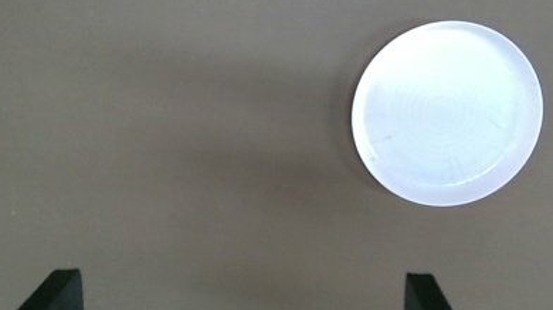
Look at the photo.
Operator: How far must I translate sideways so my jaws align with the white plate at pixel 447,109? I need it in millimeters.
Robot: Right 175 millimeters.
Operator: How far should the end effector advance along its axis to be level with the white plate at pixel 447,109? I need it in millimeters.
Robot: 381 millimeters.
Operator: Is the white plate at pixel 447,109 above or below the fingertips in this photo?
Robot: Above.
